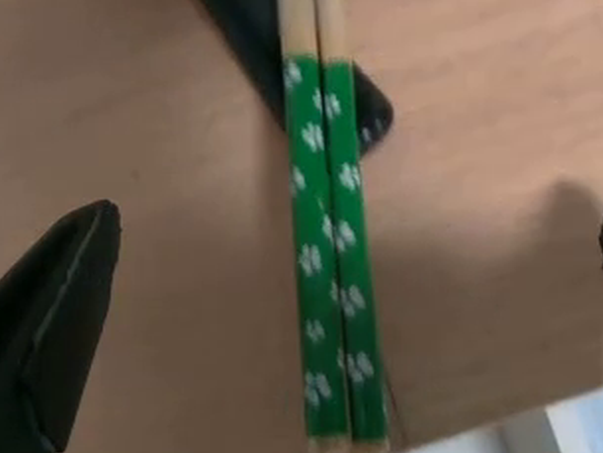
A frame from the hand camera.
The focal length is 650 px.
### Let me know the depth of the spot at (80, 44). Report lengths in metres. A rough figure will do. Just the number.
0.17

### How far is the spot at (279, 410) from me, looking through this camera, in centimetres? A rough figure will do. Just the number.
15

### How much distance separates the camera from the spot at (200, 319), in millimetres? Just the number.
152

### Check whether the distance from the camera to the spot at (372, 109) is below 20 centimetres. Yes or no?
yes

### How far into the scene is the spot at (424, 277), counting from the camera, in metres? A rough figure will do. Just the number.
0.15

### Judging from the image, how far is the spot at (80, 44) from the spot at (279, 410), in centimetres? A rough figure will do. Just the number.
11

